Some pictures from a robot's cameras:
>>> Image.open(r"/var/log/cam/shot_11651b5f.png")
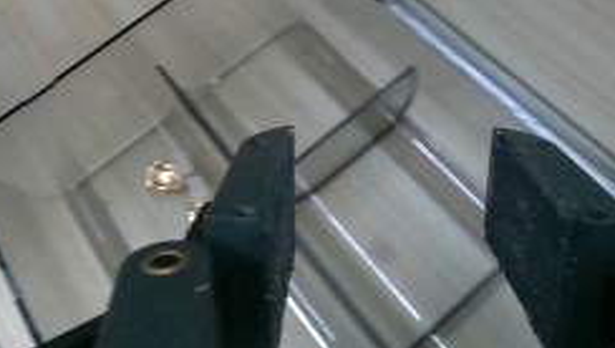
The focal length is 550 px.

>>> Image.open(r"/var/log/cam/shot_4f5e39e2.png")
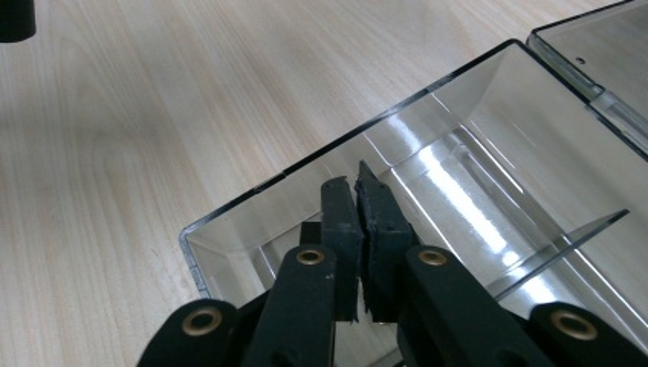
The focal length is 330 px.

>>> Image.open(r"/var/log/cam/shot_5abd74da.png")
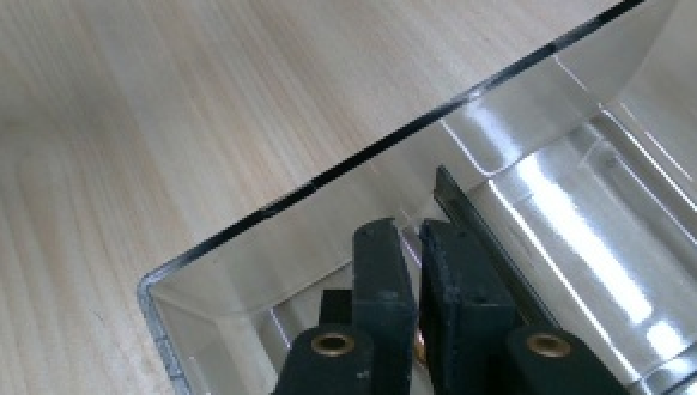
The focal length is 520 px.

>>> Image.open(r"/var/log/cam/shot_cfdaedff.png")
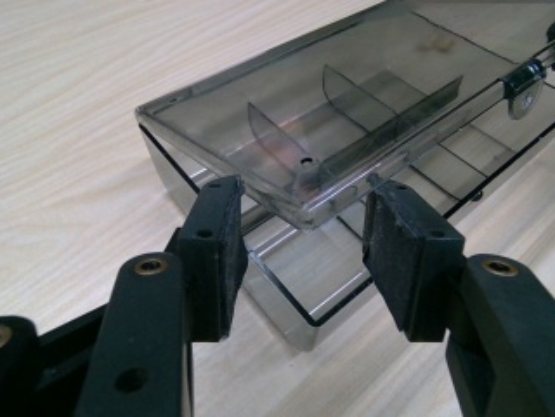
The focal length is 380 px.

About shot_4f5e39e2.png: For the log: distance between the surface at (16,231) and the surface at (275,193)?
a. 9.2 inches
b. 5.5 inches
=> b
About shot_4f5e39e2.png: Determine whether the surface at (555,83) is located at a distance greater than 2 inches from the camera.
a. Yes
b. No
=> a
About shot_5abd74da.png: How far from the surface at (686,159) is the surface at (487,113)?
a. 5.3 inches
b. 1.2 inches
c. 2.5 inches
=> c
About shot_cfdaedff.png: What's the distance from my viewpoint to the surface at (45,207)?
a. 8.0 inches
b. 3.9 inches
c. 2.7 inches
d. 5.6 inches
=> a
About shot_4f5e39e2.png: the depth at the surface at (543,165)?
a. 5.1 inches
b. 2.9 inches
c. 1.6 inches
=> a
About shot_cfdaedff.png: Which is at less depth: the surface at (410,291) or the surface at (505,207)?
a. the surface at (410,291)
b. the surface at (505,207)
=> a
